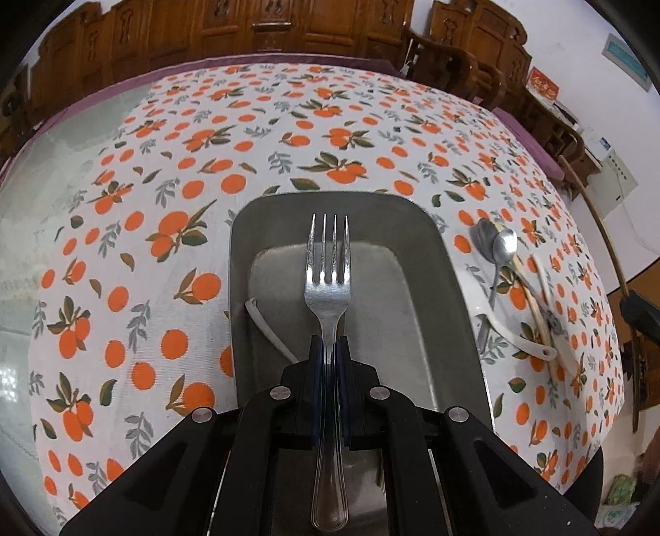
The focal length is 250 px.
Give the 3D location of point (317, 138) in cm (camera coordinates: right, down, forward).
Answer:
(-1.4, -16.0, 25.4)

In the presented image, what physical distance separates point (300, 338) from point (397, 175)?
195mm

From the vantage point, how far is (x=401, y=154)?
26.8 cm

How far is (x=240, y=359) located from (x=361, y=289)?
0.311 ft

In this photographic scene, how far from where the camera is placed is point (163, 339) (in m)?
0.140

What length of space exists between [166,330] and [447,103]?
629 mm

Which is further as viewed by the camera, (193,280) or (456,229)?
(456,229)

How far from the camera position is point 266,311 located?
16.0cm

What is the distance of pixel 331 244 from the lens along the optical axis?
6.42 inches

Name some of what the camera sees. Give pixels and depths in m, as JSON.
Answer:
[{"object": "white utensil", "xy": [266, 329], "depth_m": 0.153}, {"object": "grey tray", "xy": [444, 264], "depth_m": 0.142}, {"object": "fork", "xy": [326, 287], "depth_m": 0.145}]

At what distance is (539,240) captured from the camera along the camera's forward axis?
259 mm

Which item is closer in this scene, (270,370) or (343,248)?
(270,370)

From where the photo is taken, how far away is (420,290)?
0.172m

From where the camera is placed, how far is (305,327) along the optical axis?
0.526 feet

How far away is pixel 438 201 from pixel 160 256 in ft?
0.869

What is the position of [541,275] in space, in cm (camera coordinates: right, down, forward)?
(25.4, -0.6, 22.6)

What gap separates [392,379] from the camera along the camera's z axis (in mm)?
154
